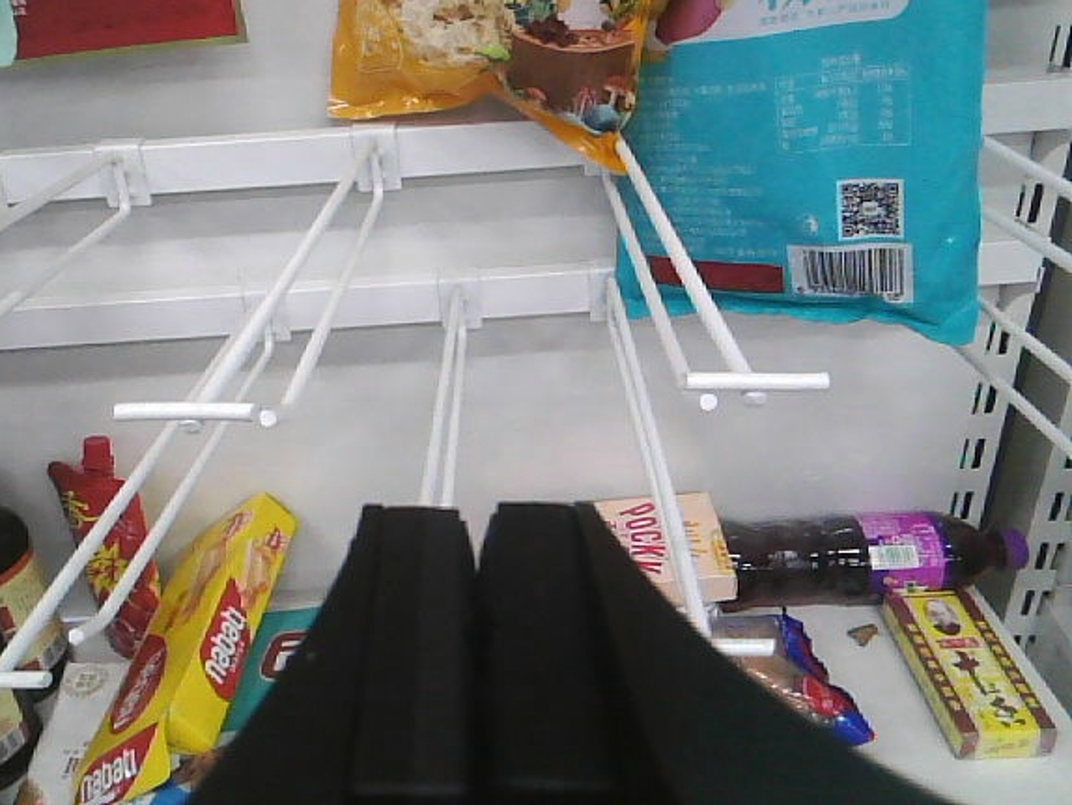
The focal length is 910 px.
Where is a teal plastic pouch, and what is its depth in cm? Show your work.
Location: (804, 133)
Edges: (636, 115), (979, 126)
Span in the image = sqrt((979 - 636)**2 + (126 - 115)**2) = 343 px
Physical span ~ 15.7 cm
Distance from the camera = focal length * physical span / span in the image = 910 * 15.7 / 343 = 41.7 cm
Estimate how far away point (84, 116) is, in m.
0.544
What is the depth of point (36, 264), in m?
0.589
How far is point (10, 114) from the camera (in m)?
0.543
